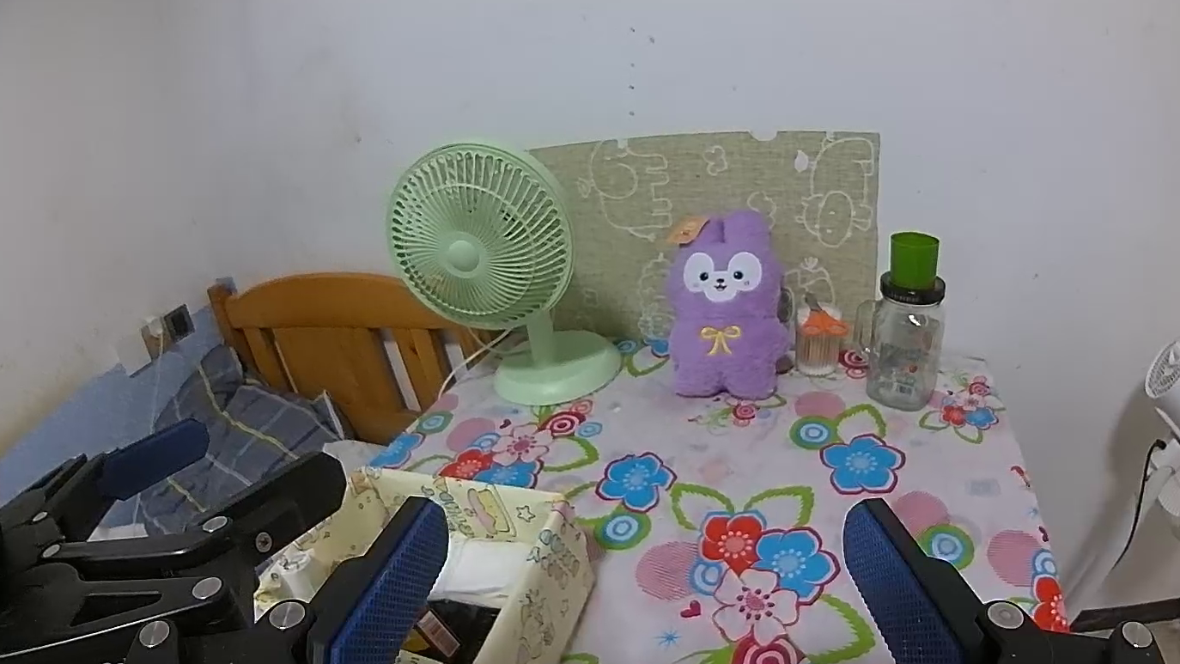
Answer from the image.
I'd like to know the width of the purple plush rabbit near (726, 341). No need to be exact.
119 millimeters
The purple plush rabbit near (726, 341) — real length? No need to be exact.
214 millimeters
